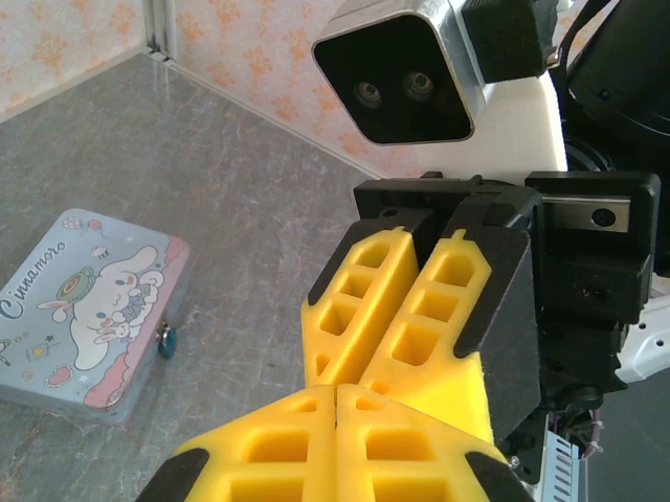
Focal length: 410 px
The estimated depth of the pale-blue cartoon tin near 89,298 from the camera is 36.1cm.
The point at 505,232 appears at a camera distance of 11.0cm.
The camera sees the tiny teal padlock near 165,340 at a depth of 39.9cm.
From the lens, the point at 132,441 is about 37.2cm away.
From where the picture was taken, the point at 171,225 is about 51.7cm away.
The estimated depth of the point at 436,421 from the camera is 7.2cm.
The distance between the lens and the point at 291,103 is 75.0cm.
